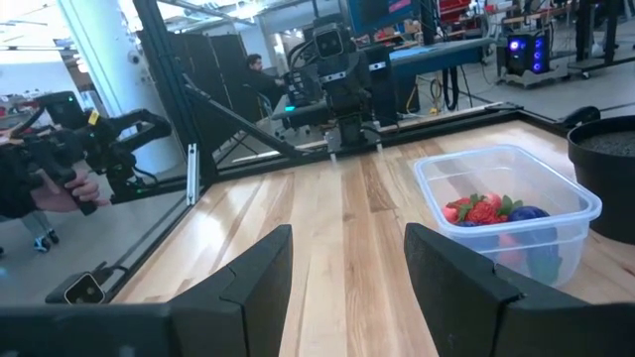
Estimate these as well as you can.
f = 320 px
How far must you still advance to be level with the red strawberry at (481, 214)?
~8.1 inches
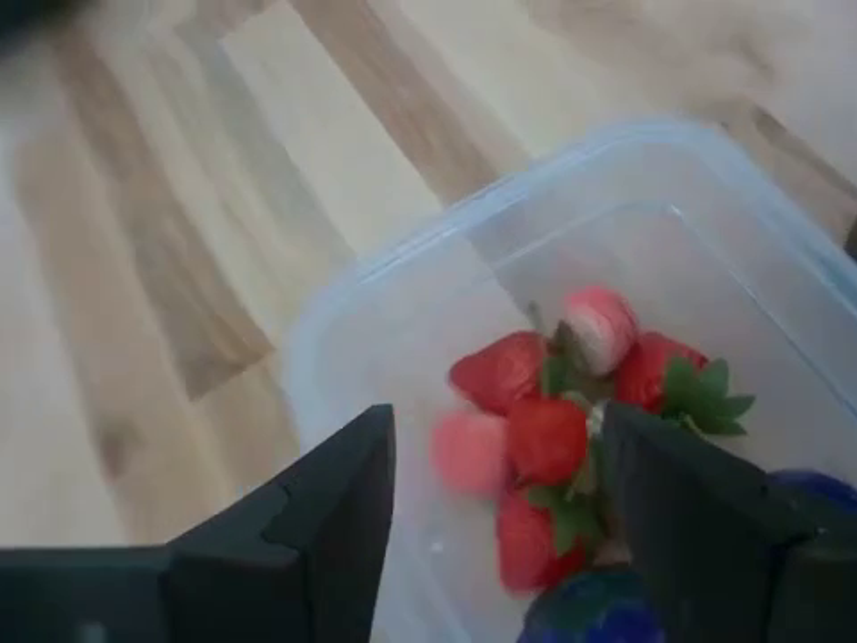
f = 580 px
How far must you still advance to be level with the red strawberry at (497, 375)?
~2.8 inches
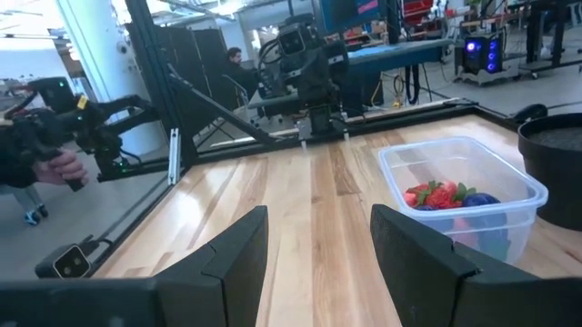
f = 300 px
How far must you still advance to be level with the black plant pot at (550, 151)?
~7.2 inches
